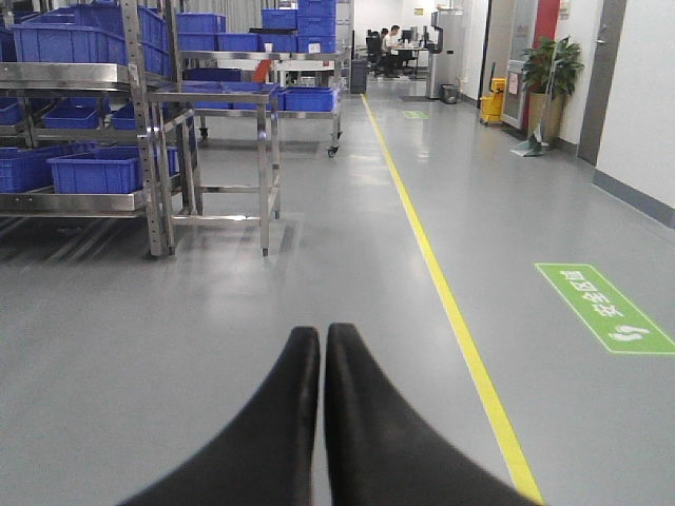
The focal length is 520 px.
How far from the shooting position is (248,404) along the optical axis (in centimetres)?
8.2

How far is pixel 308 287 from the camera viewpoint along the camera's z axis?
2.246 metres

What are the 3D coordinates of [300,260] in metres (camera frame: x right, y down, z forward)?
(-0.128, 0.150, 2.502)

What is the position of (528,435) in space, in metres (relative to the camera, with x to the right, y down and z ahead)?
(0.550, 0.562, 1.437)

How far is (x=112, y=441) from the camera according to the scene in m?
1.391

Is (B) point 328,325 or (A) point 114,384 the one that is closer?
(A) point 114,384

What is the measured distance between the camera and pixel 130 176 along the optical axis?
2295 millimetres

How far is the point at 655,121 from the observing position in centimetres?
317.5

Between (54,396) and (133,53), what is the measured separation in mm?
1358

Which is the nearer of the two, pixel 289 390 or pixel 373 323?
pixel 289 390

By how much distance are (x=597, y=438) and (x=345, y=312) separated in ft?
3.071

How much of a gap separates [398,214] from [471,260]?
0.742 meters

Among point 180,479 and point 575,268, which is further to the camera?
point 575,268

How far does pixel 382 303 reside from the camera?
2121 mm

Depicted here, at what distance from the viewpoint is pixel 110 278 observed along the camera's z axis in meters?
2.299

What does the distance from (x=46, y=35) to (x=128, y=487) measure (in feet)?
5.707

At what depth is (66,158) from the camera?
2238 mm
